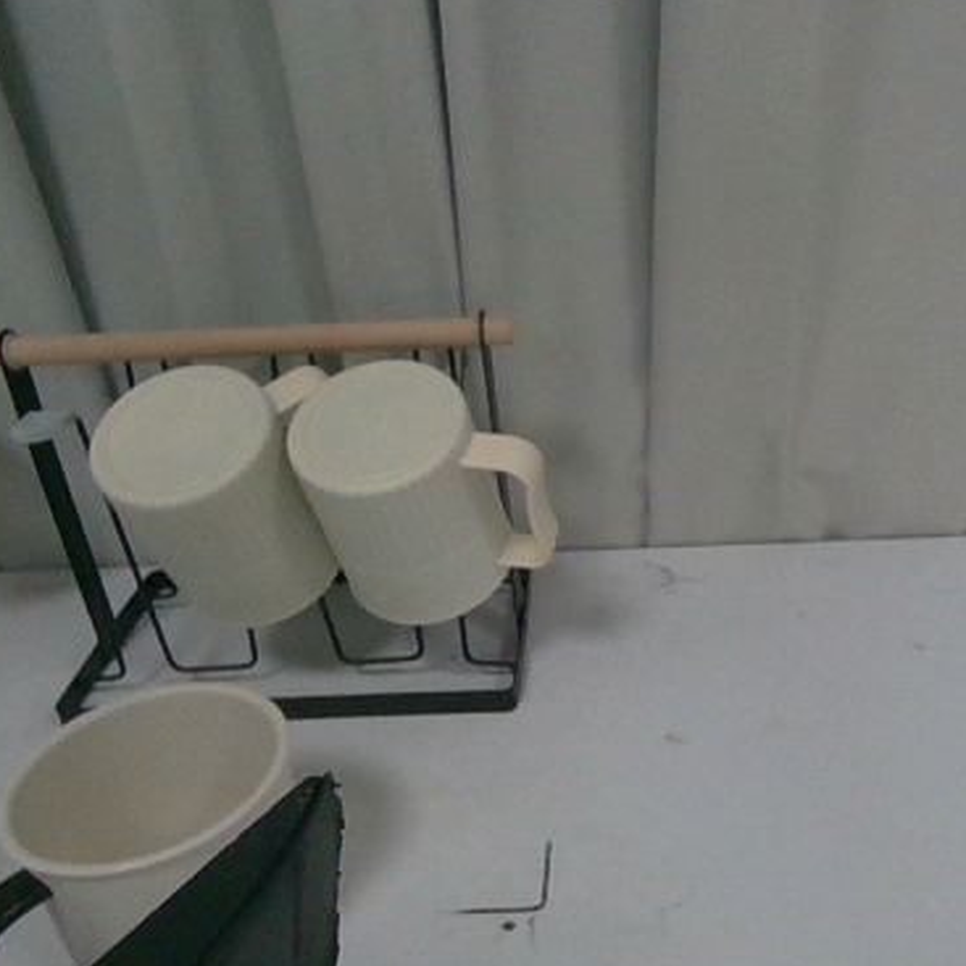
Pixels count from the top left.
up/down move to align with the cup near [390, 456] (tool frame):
4.2 inches down
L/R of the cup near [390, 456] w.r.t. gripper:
left
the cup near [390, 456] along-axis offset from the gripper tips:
11.8 inches
